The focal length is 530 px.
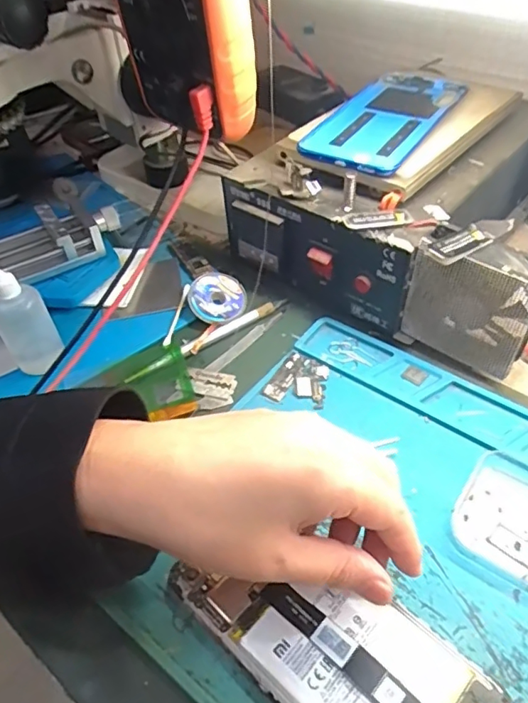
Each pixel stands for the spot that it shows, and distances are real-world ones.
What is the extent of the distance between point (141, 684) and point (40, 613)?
0.065 m

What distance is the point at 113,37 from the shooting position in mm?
401

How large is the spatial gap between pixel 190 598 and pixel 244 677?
4.5 centimetres

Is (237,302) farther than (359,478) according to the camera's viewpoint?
Yes

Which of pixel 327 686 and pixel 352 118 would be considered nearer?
pixel 327 686

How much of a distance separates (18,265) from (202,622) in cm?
31.0

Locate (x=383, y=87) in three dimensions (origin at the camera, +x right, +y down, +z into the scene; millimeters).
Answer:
(101, -224, 451)

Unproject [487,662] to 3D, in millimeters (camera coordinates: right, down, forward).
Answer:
(105, 146, 245)

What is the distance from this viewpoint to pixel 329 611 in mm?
259

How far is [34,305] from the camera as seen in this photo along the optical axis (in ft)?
1.197

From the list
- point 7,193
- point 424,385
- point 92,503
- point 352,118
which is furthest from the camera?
point 7,193

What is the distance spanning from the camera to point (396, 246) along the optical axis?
1.111 ft

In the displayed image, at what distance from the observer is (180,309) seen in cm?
43.2

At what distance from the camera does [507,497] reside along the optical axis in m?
0.299

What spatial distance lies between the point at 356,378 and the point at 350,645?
0.579 feet

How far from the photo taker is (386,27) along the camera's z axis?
1.887 feet

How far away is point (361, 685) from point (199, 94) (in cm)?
32.0

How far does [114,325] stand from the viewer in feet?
1.428

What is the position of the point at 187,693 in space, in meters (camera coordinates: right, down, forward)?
(-0.035, 0.160, 0.245)

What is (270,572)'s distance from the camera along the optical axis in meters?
0.215

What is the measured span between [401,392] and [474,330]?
0.063 meters

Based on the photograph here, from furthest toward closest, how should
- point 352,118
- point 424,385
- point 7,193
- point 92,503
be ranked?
point 7,193
point 352,118
point 424,385
point 92,503
